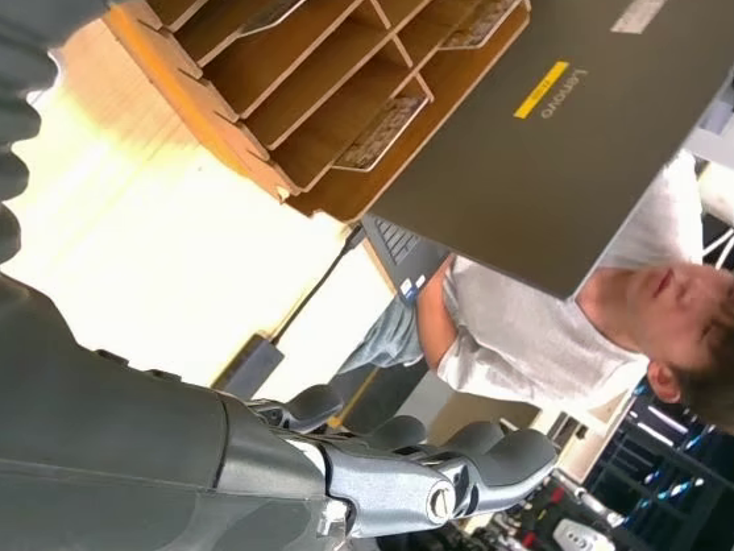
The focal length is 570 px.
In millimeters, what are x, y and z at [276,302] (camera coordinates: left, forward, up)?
(87, 557, -26)

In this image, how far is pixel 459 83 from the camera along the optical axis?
35.8 cm

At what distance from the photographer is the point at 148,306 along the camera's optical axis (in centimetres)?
43.9

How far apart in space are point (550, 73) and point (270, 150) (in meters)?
0.33

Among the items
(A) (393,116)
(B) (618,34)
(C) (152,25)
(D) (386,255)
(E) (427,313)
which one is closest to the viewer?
(C) (152,25)

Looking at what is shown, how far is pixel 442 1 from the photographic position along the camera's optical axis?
358 millimetres

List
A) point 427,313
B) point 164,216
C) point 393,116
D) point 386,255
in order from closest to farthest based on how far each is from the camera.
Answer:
point 393,116
point 164,216
point 386,255
point 427,313

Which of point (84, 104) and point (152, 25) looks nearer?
point (152, 25)

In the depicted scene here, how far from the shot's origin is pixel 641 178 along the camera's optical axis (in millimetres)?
407

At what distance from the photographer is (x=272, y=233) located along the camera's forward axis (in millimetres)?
509

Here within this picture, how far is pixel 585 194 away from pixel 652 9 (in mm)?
223

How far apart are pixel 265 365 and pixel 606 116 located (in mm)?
388

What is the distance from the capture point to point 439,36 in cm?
34.5

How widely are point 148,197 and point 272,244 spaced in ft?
0.45

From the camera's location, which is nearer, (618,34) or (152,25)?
(152,25)

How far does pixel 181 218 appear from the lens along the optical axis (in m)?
0.43

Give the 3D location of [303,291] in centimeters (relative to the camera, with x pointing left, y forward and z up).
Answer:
(6.3, 58.5, -1.7)

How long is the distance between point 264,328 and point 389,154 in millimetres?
275

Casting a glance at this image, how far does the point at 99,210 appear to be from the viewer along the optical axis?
1.228 feet

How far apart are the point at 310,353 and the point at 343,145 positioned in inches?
14.39

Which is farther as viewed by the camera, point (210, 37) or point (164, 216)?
point (164, 216)

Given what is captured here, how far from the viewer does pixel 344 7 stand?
1.001ft

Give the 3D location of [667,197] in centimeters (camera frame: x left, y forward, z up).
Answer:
(-39.4, 71.9, 10.3)
